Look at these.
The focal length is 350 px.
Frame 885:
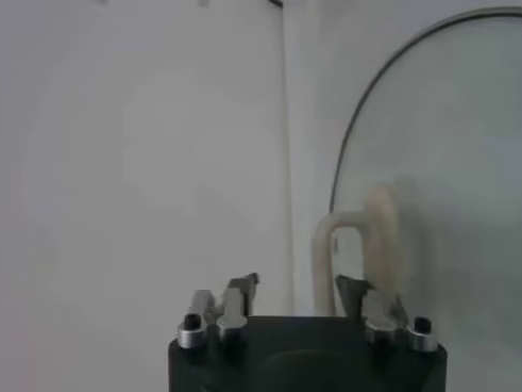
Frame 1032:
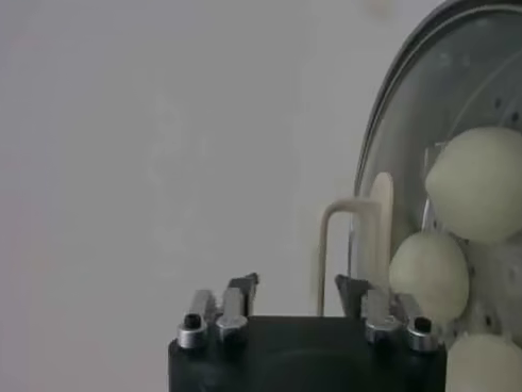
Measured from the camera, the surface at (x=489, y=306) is 24 cm away.
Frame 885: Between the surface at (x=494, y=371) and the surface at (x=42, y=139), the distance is 52 cm.
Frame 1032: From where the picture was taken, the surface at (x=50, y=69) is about 51 cm away.
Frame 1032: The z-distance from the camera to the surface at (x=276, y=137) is 51 cm.
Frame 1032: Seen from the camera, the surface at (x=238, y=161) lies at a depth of 52 cm.
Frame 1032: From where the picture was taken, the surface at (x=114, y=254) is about 53 cm away.
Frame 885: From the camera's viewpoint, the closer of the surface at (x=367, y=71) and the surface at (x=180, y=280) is the surface at (x=367, y=71).
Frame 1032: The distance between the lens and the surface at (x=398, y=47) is 50 cm.
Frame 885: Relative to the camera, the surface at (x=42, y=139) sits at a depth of 46 cm.
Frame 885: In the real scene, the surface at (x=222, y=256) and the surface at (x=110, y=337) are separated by 17 cm, point to point.
